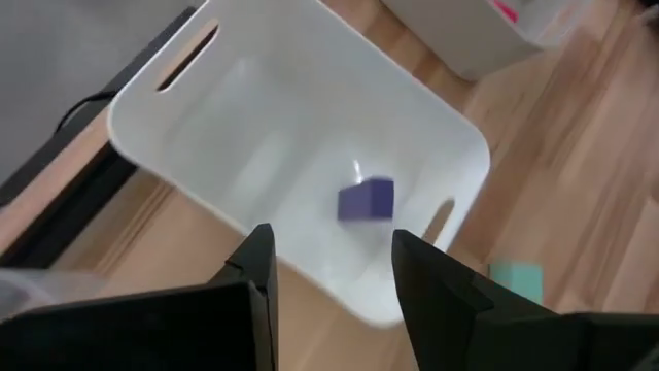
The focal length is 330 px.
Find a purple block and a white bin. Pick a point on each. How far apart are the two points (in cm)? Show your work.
Purple block: at (367, 197), depth ≈ 20.1 cm
White bin: at (291, 114), depth ≈ 26.9 cm
Offset in the image plane ≈ 8.4 cm
Depth offset = 26.9 - 20.1 = 6.8 cm
Total distance = √(offset in the image plane² + depth offset²) = √(8.4² + 6.8²) = 10.8 cm
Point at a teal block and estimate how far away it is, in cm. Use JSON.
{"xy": [518, 276], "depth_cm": 26.9}
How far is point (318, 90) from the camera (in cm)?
27.7
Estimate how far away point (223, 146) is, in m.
0.253
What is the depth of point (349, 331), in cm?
26.1
